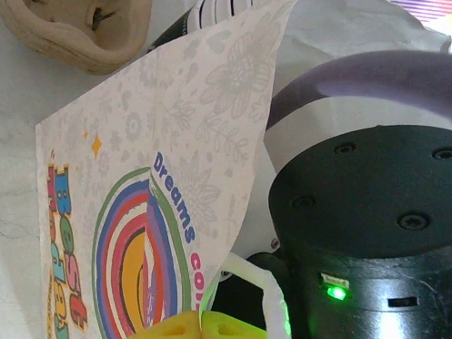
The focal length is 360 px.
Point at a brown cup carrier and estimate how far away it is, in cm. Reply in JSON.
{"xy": [87, 23], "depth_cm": 29.1}
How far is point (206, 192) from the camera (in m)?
0.103
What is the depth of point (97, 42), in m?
0.293
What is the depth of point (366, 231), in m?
0.082
